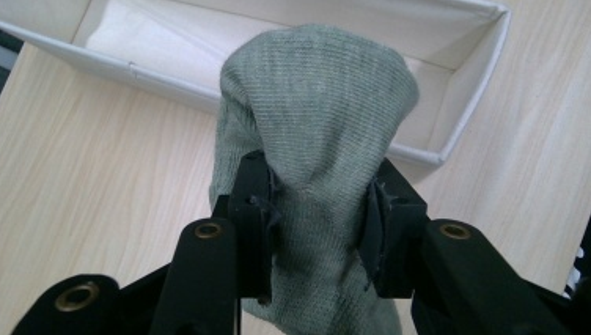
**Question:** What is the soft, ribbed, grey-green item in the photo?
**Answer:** A knitted sock

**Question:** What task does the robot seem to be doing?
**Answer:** It seems to be moving a piece of clothing into or out of a fabric box.

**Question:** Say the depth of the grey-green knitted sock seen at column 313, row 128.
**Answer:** 9.1 cm.

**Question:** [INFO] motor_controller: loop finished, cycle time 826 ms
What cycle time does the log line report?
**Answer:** 826 ms

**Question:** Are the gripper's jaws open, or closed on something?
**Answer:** Closed on something

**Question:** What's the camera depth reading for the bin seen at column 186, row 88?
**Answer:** 23.3 cm.

